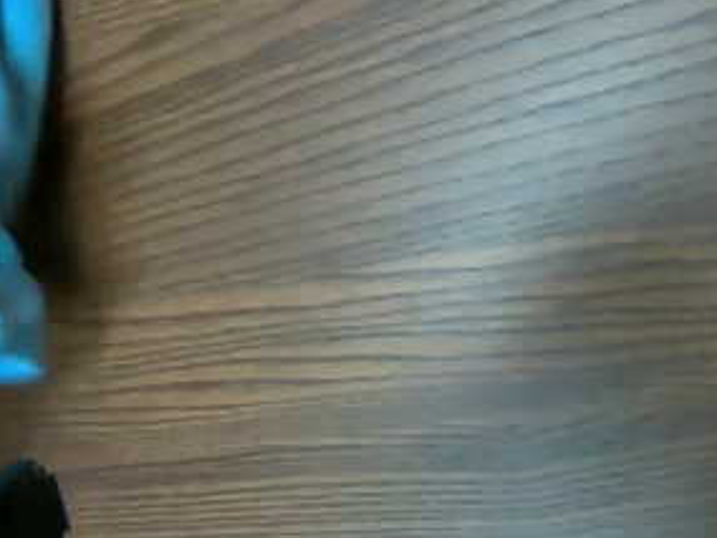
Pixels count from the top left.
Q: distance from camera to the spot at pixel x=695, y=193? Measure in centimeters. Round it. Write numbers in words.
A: thirty-one centimetres
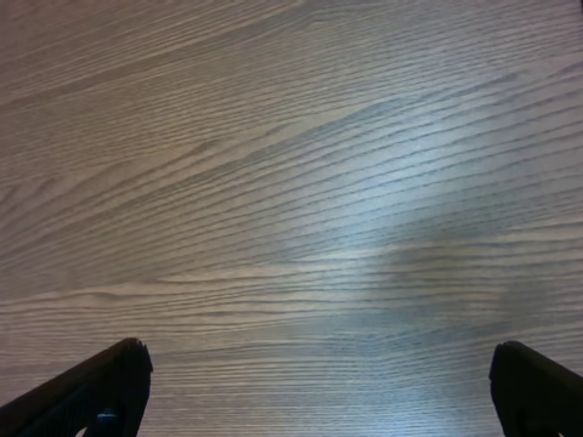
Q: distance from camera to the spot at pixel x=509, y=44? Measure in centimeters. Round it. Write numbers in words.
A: twenty-nine centimetres
